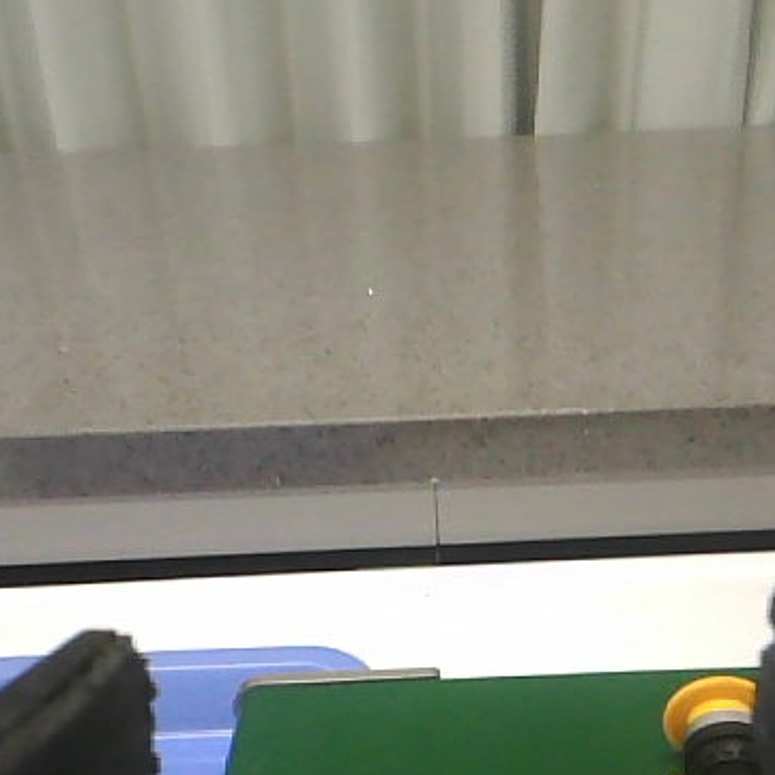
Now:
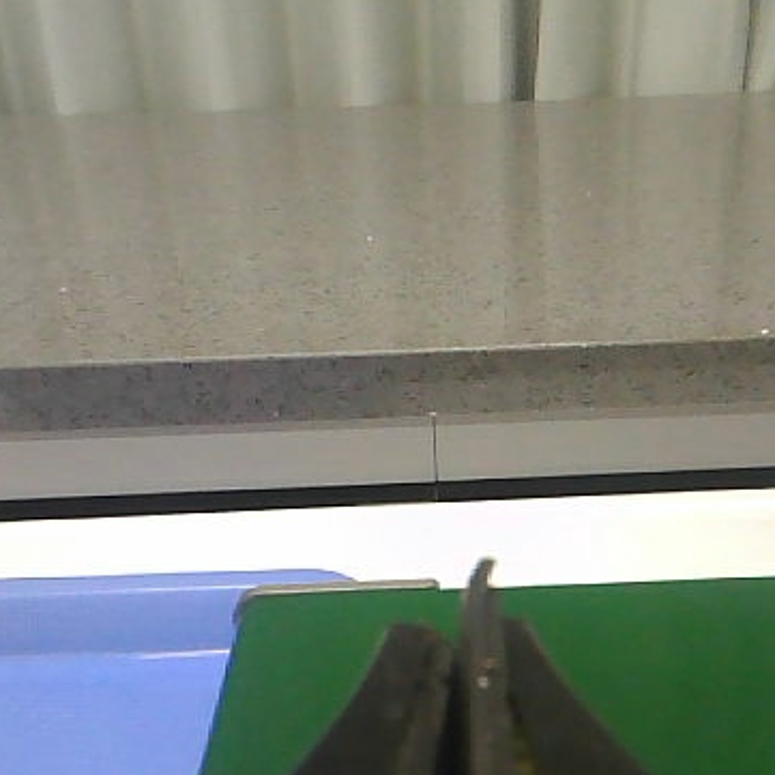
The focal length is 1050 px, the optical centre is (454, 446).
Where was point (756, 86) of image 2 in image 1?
[756, 120]
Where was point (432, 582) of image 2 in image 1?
[434, 671]
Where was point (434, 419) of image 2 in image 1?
[436, 485]
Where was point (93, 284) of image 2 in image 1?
[93, 343]
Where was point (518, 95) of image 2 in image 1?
[519, 129]
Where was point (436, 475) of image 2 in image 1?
[438, 538]
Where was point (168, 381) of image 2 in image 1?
[169, 449]
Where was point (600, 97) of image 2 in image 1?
[600, 132]
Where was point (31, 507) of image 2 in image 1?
[31, 572]
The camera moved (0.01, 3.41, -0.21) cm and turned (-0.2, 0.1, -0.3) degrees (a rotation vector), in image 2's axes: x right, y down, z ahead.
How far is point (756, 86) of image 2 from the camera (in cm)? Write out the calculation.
Same point in image 1: (756, 120)
Lens distortion: small
Corrected for the turn = (756, 120) rotated by (0.2, -0.1, 0.3) degrees = (756, 118)
Disparity in y = 118 - 86 = 32 px
Pixels from centre = 118 - 446 = -328 px
Depth = (focal length · move down - pixels from centre · move ahead) / disparity = (1050 · 3.41 - (-328) · (-0.21)) / 32 = (3580.5 - 68.88) / 32 = 3511.62 / 32 = 109.7 cm
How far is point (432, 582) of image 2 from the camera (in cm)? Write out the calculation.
Same point in image 1: (434, 671)
Lens distortion: small
Corrected for the turn = (434, 671) rotated by (0.2, -0.1, 0.3) degrees = (431, 667)
Disparity in y = 667 - 582 = 85 px
Pixels from centre = 667 - 446 = 221 px
Depth = (focal length · move down - pixels from centre · move ahead) / disparity = (1050 · 3.41 - 221 · (-0.21)) / 85 = (3580.5 - (-46.41)) / 85 = 3626.91 / 85 = 42.7 cm
